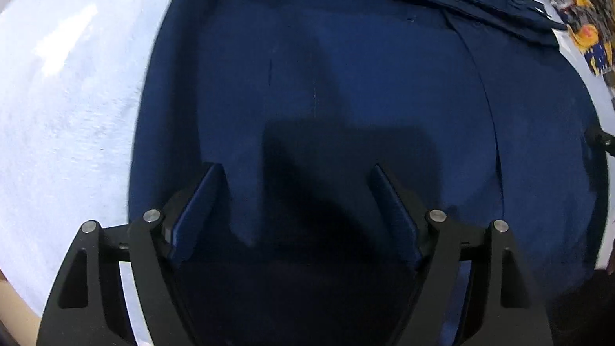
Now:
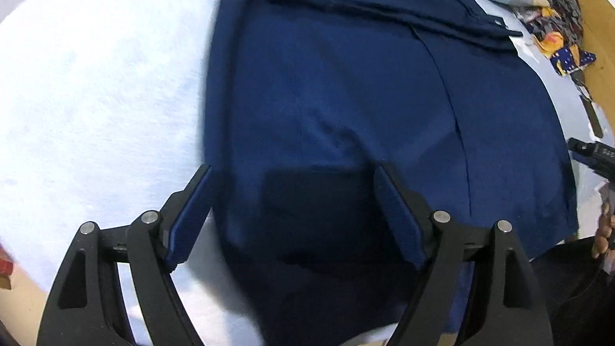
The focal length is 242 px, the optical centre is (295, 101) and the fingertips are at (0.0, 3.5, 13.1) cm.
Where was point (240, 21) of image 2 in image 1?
[206, 4]
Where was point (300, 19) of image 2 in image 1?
out of view
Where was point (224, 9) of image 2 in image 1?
out of view
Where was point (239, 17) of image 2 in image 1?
out of view
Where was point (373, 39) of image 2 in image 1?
[393, 25]
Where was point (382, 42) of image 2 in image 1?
[406, 30]
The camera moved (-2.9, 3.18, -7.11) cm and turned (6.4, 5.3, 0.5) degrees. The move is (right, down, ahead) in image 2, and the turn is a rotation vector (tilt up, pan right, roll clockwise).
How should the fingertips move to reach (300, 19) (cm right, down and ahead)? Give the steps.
Same point in image 1: out of view, so can't triangulate
Depth by eye ~ 25.8 cm
Right of the camera ~ 0.5 cm
Down from the camera ~ -9.1 cm
From the fingertips = (right, down, depth) - fingertips = (0.5, -9.1, 25.8) - (0.0, 3.5, 13.1) = (0.5, -12.6, 12.7) cm
Would the fingertips close on that exact spot? no
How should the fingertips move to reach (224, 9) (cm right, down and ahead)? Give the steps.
Same point in image 1: out of view, so can't triangulate
Depth by eye ~ 23.7 cm
Right of the camera ~ -7.6 cm
Down from the camera ~ -9.8 cm
From the fingertips = (right, down, depth) - fingertips = (-7.6, -9.8, 23.7) - (0.0, 3.5, 13.1) = (-7.6, -13.3, 10.6) cm
Would the fingertips close on that exact spot? no
